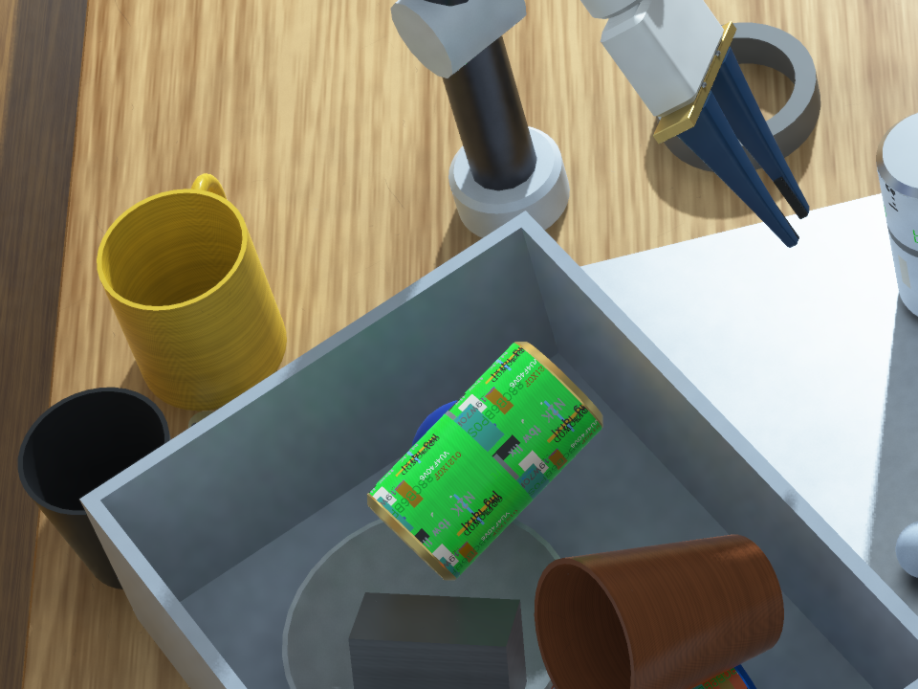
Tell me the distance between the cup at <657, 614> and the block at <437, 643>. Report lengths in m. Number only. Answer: 0.15
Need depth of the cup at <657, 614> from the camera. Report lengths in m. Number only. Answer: 1.85
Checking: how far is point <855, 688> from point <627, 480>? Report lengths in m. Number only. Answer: 0.20
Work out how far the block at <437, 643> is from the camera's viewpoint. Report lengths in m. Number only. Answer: 1.95
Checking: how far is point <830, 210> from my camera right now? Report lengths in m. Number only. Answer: 2.21
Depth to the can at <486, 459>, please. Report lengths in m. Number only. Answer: 1.95
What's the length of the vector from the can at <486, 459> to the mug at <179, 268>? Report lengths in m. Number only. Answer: 0.36
